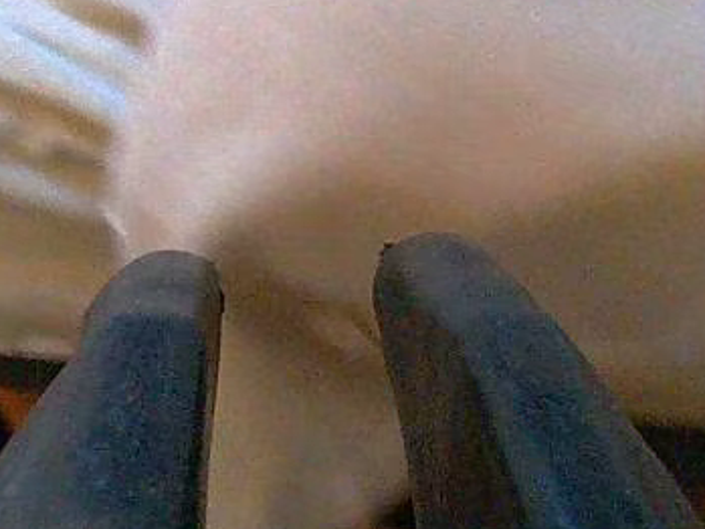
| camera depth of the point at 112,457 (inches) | 2 |
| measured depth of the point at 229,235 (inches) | 4 |
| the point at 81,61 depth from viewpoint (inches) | 8 |
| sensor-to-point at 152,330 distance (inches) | 3 |
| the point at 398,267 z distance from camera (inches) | 4 |
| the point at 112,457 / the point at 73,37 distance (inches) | 7 |
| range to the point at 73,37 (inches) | 8 |
